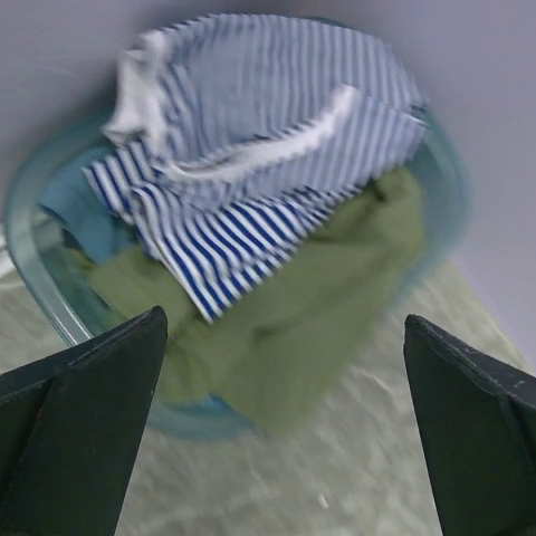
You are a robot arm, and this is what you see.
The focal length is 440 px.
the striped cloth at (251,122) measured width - 23.9 centimeters
